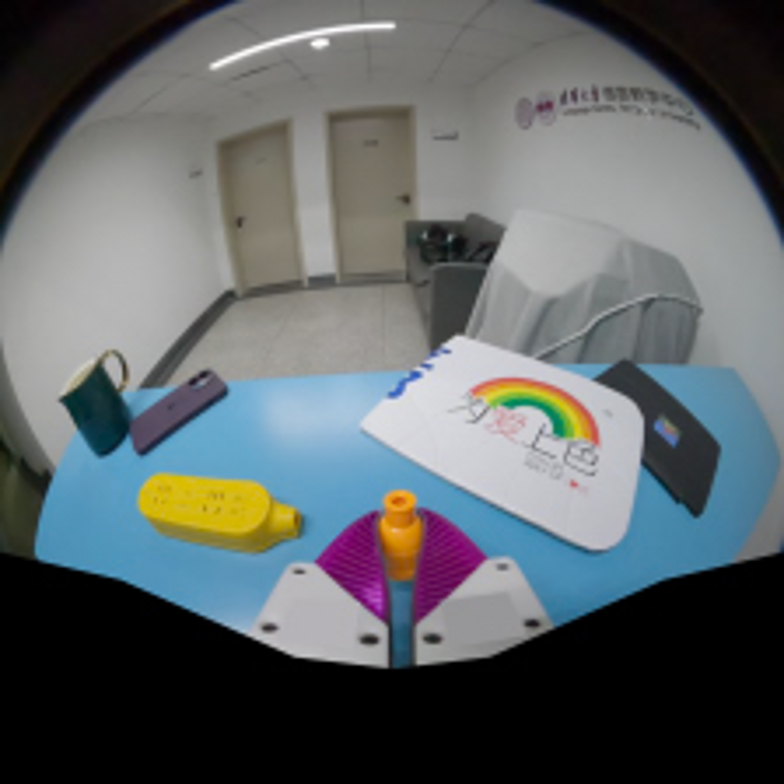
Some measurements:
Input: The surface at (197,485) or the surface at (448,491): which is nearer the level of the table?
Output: The surface at (448,491)
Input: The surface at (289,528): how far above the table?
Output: 1.6 centimeters
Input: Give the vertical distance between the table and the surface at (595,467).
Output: 1.5 centimeters
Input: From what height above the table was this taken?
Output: 23.2 centimeters
